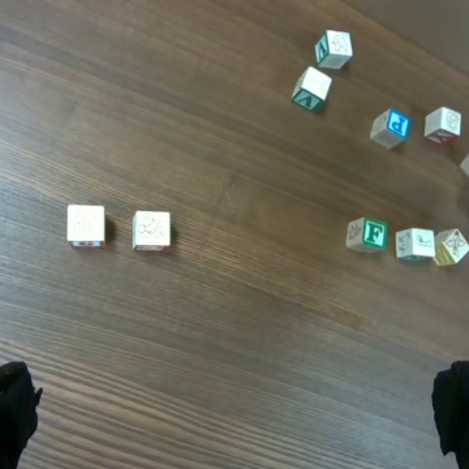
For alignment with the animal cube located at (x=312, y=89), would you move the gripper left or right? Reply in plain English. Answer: I'd say right.
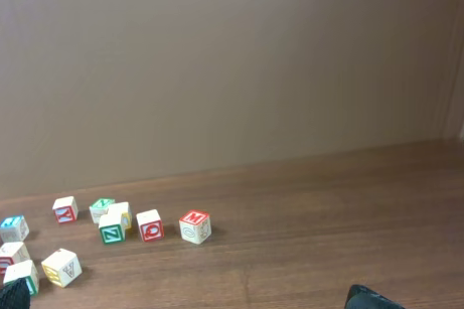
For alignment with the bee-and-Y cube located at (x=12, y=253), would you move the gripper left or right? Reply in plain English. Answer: I'd say left.
